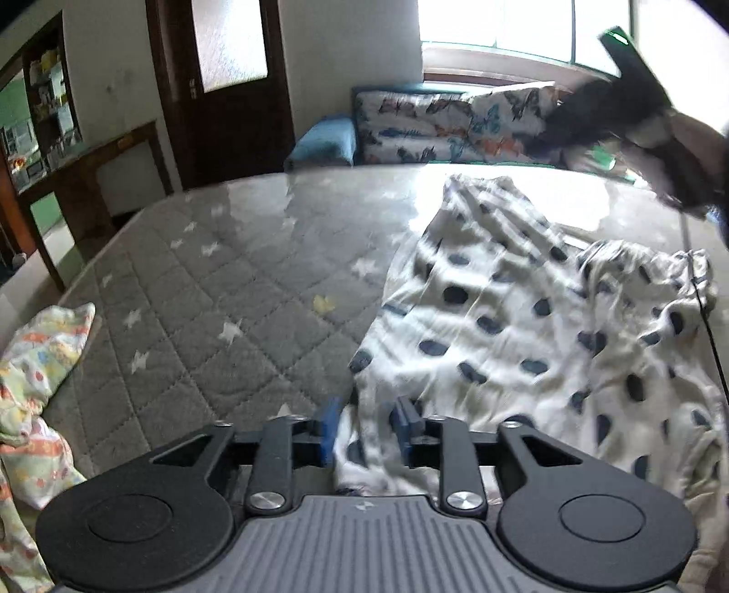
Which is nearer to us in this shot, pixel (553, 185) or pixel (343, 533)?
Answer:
pixel (343, 533)
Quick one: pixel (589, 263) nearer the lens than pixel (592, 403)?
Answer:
no
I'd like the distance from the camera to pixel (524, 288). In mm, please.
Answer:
about 284mm
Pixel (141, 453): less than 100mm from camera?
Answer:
no
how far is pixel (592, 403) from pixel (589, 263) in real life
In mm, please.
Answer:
about 173mm
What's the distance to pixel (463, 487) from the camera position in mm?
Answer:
about 65mm
